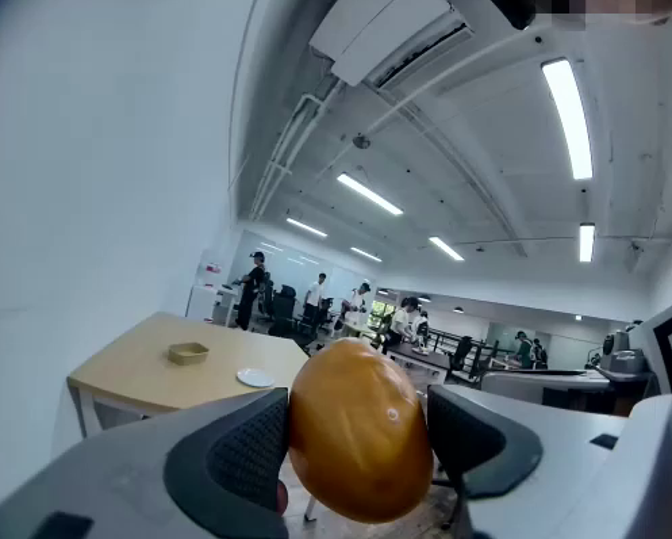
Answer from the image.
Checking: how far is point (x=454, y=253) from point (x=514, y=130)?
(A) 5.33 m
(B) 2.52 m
(B) 2.52 m
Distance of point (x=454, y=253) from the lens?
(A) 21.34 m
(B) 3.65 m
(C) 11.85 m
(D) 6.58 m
(B) 3.65 m
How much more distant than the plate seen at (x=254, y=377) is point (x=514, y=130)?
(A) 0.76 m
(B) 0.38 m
(A) 0.76 m
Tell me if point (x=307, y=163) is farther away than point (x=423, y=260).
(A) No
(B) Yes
(A) No
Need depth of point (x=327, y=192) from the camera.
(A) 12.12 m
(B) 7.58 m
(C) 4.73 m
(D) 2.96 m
(C) 4.73 m
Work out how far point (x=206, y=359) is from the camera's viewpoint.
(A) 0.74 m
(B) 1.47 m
(A) 0.74 m
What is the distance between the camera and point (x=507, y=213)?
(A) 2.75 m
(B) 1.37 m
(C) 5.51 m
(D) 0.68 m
(A) 2.75 m
